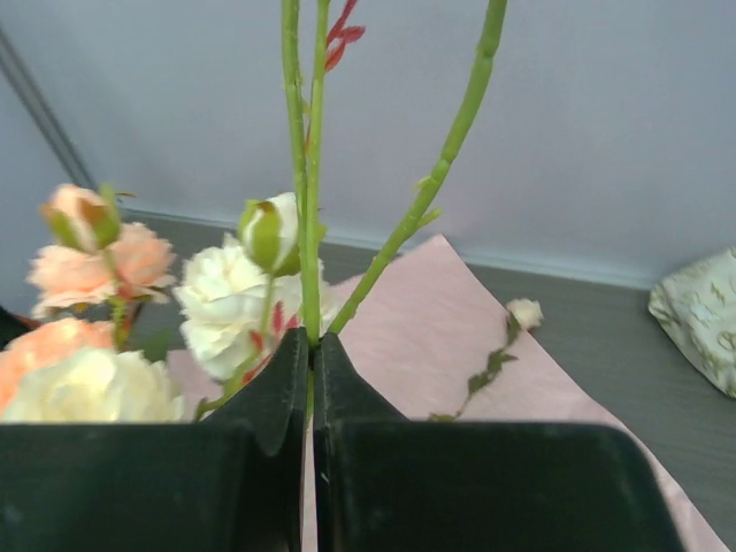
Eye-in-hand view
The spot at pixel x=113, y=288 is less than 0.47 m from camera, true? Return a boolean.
True
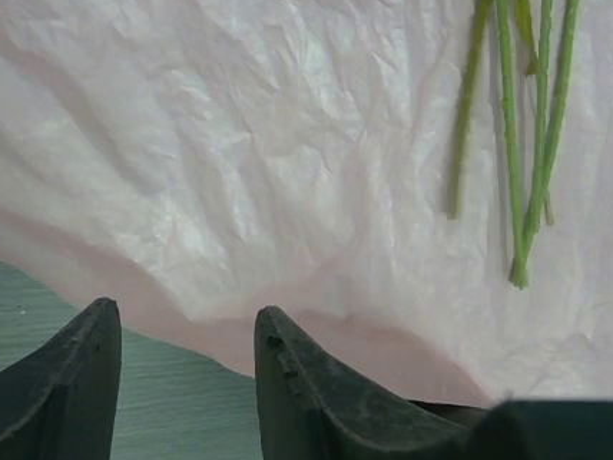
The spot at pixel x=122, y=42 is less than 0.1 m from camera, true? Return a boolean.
False
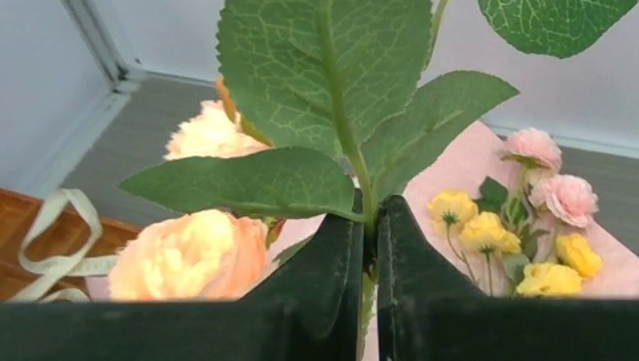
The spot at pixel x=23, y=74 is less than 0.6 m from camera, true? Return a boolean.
False
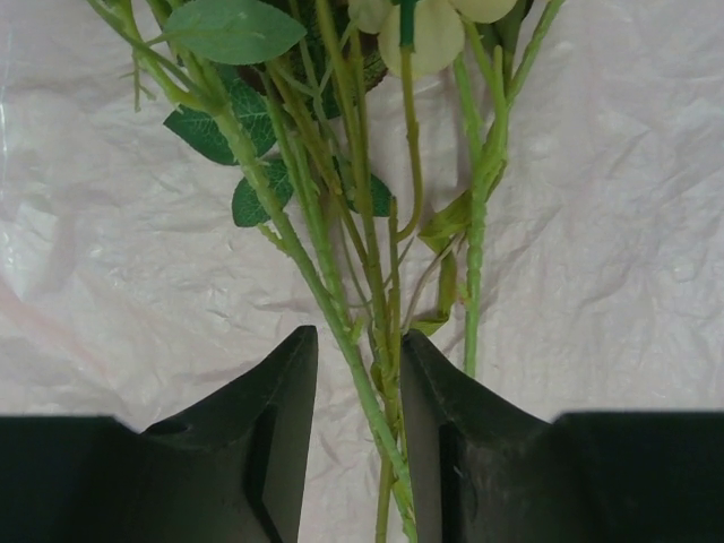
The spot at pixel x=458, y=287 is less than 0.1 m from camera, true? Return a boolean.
False
